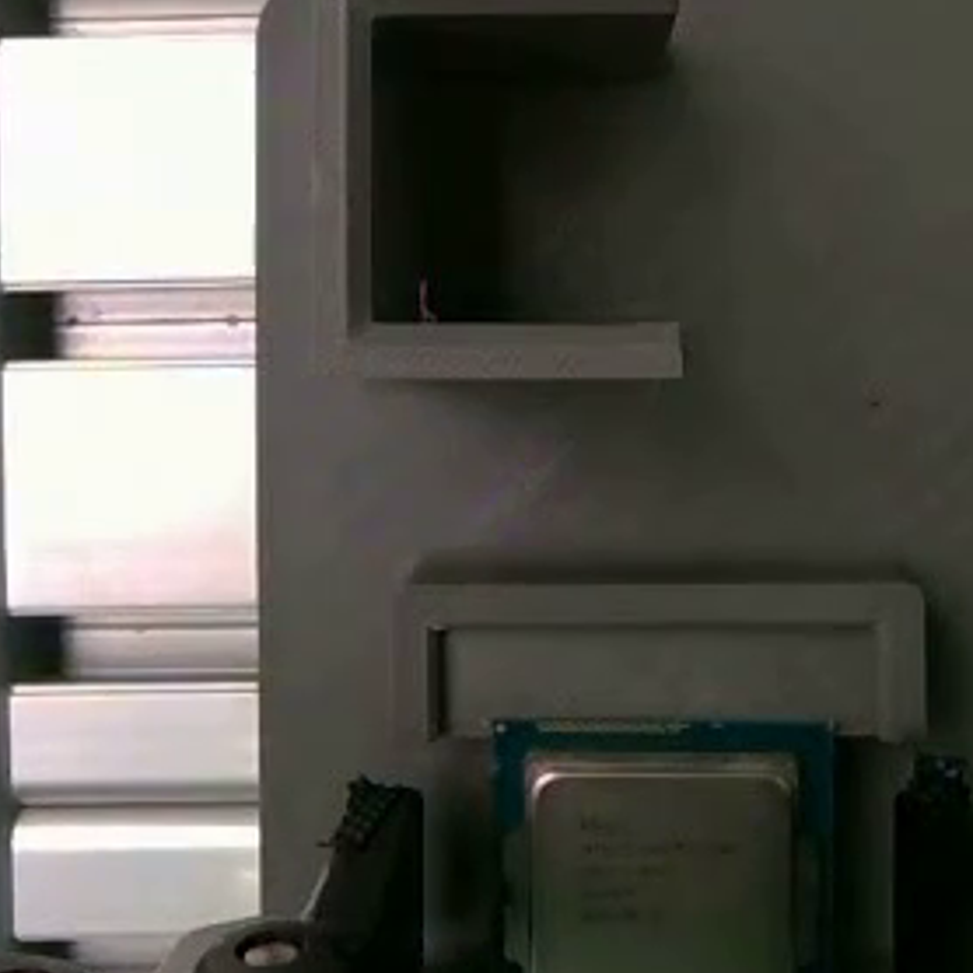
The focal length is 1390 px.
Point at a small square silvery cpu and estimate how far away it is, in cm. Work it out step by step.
Position in the image: (663, 845)
Opposite edges: (509, 887), (824, 887)
Span in the image = 824 − 509 = 315 px
Actual span ≈ 3.4 cm
Distance from the camera = focal length × actual span ÷ span in the image = 1390 × 3.4 ÷ 315 = 15.0 cm
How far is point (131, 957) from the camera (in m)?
0.169
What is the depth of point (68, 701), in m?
0.170
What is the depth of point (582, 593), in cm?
15.3
